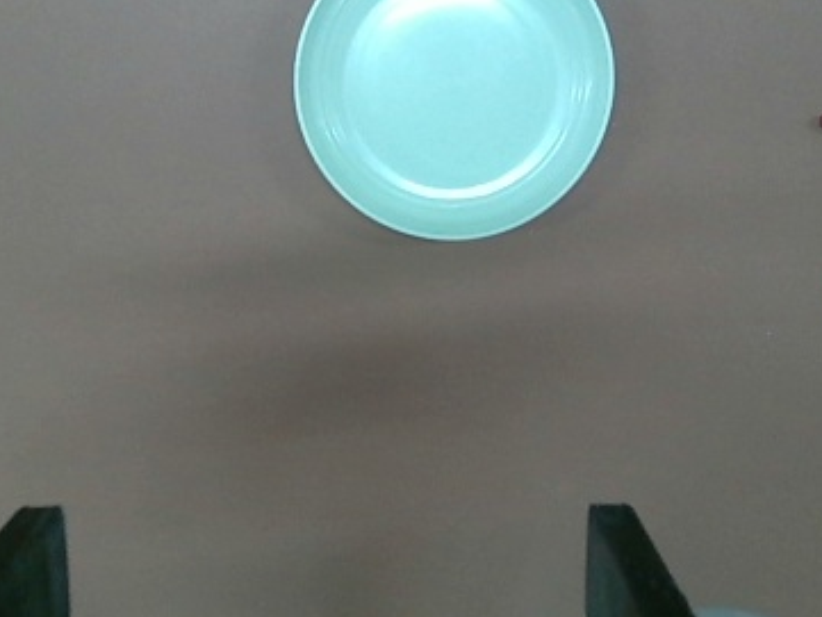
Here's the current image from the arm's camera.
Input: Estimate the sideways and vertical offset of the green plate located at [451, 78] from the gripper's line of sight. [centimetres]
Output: 5.2 centimeters right, 9.8 centimeters up
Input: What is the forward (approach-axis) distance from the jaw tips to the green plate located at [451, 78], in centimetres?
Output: 41.0 centimeters
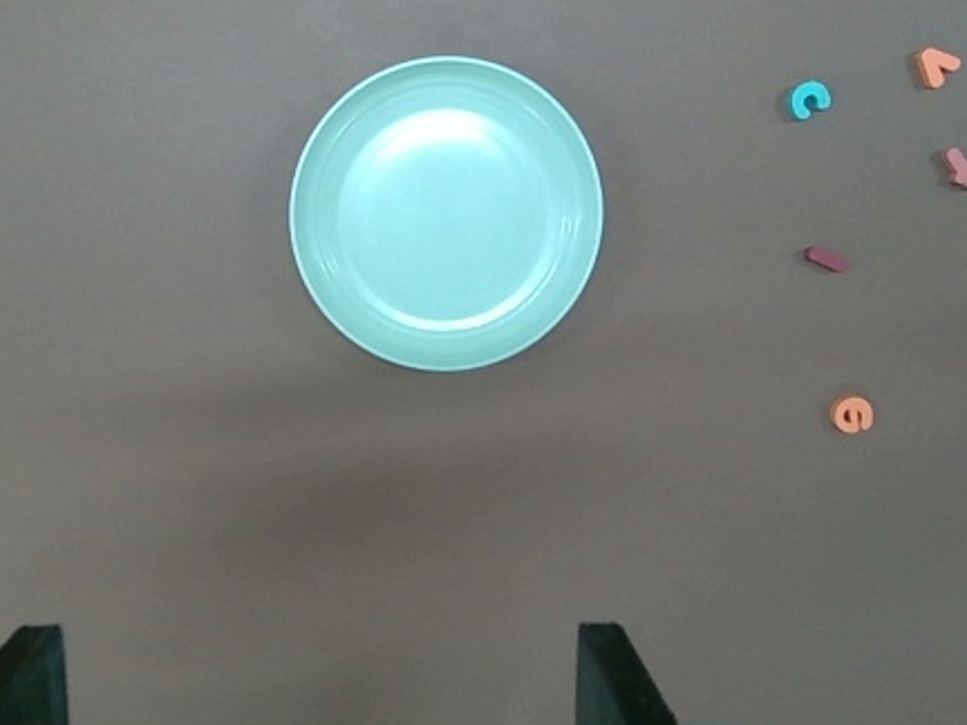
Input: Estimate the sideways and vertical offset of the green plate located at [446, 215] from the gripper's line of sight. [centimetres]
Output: 5.4 centimeters right, 9.1 centimeters up
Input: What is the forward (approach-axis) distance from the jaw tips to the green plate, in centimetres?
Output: 41.3 centimeters
